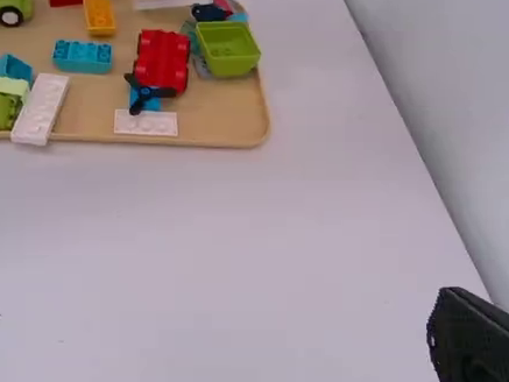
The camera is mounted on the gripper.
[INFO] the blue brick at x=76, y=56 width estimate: 0.035 m.
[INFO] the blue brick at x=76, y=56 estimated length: 0.063 m.
